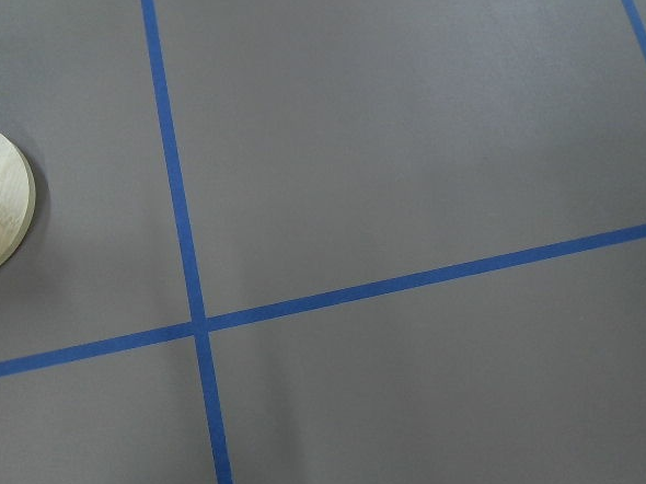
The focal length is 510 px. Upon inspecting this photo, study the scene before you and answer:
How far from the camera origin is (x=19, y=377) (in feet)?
1.158

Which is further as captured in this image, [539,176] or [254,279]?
[539,176]

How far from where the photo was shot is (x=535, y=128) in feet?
1.333

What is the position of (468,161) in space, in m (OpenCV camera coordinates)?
(0.113, -0.063, 0.398)

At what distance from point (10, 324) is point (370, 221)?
269 millimetres

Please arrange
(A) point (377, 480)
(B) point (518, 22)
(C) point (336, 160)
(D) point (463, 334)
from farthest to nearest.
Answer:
(B) point (518, 22), (C) point (336, 160), (D) point (463, 334), (A) point (377, 480)

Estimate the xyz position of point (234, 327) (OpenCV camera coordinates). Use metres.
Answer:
(-0.063, 0.062, 0.365)

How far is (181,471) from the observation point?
0.342m

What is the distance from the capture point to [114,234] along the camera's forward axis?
37.8cm

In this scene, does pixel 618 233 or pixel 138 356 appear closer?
pixel 138 356

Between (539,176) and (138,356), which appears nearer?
(138,356)

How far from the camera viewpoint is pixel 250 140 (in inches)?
15.66

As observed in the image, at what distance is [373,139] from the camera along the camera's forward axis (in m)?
0.401

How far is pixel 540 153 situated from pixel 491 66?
84mm

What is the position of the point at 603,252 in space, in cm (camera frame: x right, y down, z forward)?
(21.3, 0.8, 38.4)

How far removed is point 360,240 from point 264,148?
0.104 m

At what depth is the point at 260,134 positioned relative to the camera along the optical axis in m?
0.399

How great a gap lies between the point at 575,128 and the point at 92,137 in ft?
1.249

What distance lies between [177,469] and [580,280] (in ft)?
1.042

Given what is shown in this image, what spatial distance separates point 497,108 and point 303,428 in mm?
287

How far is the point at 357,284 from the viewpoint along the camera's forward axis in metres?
0.374

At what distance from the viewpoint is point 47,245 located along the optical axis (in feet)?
1.230

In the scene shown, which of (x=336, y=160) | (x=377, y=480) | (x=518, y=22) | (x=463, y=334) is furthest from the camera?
(x=518, y=22)
